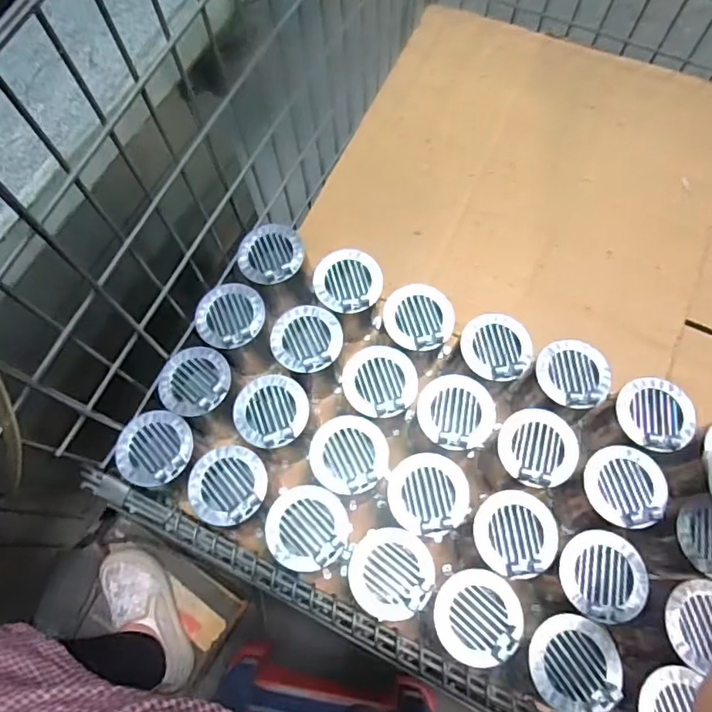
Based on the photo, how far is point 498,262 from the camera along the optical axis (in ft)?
2.657

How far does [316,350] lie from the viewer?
25.18 inches

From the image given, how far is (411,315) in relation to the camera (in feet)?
2.142

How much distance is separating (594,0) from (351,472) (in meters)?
0.840

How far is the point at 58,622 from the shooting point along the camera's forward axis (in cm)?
88.1

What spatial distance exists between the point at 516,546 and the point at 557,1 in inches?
33.94

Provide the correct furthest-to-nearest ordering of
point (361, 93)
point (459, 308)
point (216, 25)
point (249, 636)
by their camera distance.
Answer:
point (249, 636) > point (361, 93) > point (459, 308) > point (216, 25)

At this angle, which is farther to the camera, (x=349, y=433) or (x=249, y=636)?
(x=249, y=636)

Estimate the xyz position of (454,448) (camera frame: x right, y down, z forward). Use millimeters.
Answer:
(110, 104, 599)

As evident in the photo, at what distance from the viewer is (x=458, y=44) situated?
909 millimetres

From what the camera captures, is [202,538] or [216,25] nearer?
[216,25]

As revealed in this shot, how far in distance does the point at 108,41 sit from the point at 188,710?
0.638 metres

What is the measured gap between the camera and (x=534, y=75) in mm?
896

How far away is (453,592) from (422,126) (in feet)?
2.333

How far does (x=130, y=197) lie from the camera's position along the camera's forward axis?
60.0 cm

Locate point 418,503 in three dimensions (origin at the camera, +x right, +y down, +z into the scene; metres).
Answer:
(0.068, 0.160, 0.579)

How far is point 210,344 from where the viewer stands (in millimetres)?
655

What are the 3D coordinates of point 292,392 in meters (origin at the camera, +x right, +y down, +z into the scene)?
(-0.075, 0.043, 0.626)

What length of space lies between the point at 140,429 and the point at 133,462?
0.125 ft

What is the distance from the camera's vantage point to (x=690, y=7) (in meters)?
0.804

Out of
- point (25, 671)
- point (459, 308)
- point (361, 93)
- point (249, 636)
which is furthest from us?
point (249, 636)

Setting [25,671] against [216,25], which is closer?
[216,25]

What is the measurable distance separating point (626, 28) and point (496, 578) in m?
0.876
